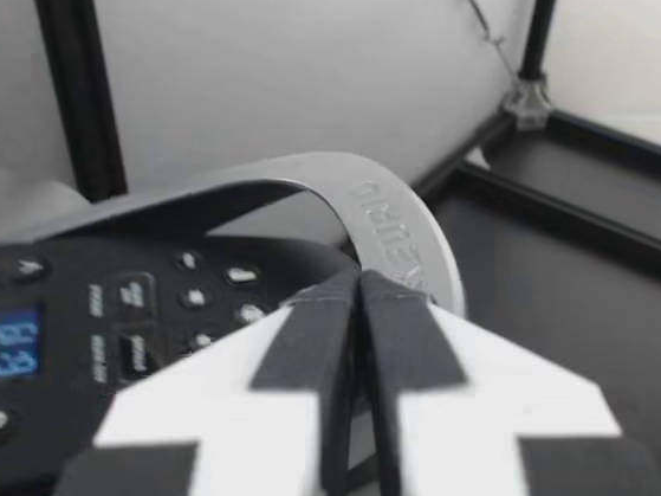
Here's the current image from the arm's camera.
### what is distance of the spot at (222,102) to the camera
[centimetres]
It's 44 centimetres away.

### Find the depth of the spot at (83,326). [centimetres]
Around 18 centimetres.

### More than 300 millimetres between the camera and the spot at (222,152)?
Yes.

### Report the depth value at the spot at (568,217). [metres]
Estimated at 0.68 metres.

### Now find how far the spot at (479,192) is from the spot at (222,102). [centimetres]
My estimate is 35 centimetres.

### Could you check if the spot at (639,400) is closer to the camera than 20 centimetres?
No.

